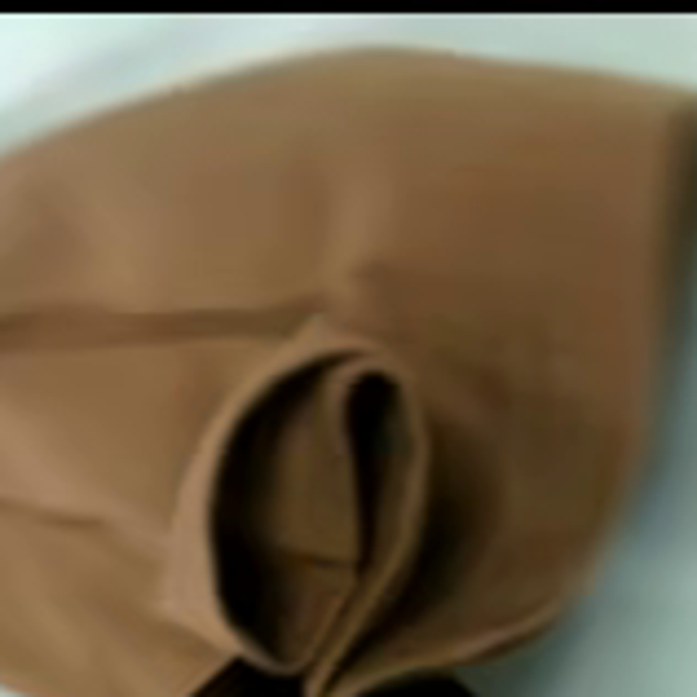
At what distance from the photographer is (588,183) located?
0.515 feet

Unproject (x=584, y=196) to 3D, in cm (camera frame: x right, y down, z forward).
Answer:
(3.6, -2.3, 15.8)

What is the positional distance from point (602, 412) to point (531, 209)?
0.035m

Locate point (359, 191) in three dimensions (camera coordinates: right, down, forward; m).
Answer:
(0.002, -0.027, 0.176)

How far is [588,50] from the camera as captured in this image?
0.150m

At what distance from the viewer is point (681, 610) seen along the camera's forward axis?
168 mm

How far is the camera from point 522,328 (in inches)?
6.57

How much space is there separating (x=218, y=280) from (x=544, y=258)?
0.064m

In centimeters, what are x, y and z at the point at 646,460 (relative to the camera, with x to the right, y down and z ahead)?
(4.8, 1.8, 16.5)

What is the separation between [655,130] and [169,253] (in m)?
0.094

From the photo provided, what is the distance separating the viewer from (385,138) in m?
0.173

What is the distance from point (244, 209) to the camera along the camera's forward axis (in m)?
0.189

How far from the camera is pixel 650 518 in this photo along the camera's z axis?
0.168m

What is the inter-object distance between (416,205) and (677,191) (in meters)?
0.042

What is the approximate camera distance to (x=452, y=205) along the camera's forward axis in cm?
16.8

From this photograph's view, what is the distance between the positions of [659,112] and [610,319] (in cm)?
3.1

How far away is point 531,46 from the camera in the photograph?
0.511 feet

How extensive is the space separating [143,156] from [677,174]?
0.103 m
